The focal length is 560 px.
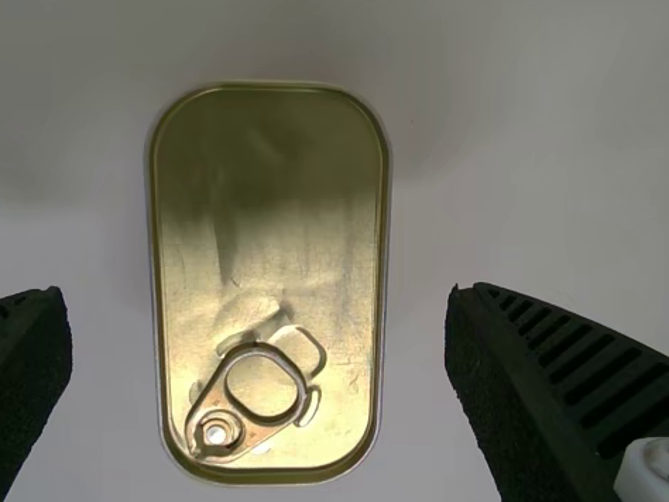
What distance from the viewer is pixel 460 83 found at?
0.585 feet

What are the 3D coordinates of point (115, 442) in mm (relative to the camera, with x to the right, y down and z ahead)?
(-75, 65, 182)

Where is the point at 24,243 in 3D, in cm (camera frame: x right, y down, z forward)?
(-9.7, -0.2, 16.6)

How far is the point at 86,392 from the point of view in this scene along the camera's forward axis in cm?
17.8

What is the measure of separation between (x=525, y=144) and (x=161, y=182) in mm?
120

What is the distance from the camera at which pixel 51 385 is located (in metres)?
0.103

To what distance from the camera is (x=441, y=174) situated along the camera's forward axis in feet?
0.599

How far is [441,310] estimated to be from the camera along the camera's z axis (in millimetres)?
191

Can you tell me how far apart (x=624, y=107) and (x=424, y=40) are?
0.071m

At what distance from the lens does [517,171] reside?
0.186 metres

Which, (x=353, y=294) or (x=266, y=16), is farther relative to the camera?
(x=266, y=16)

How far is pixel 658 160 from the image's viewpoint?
193 millimetres

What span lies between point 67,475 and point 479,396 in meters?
0.153

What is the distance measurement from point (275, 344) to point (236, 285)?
0.018 m

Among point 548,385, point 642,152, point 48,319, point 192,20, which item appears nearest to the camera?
point 548,385

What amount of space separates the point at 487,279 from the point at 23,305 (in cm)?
14.3

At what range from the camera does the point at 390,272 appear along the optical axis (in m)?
0.186

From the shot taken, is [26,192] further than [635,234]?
No

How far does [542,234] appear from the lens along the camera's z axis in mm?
192

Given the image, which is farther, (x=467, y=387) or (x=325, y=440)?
(x=325, y=440)

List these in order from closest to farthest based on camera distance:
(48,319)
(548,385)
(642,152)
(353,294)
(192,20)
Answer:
(548,385)
(48,319)
(353,294)
(192,20)
(642,152)

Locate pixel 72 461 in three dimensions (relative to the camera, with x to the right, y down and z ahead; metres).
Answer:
(-0.090, 0.072, 0.182)

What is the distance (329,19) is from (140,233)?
0.088 meters
